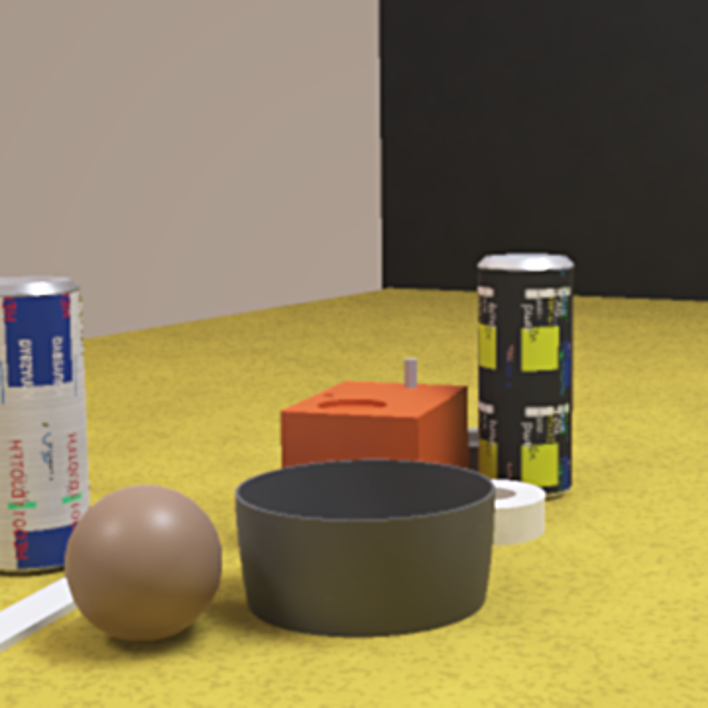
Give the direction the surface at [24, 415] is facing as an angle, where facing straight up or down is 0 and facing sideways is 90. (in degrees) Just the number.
90
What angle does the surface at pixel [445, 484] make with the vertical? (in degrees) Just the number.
2
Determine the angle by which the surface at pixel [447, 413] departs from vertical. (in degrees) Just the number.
1
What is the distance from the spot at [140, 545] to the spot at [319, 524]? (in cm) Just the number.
6.9
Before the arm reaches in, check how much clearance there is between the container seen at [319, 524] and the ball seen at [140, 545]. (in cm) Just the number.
1.2
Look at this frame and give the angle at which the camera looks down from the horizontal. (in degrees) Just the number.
8
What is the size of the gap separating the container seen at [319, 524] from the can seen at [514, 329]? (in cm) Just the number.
12.2
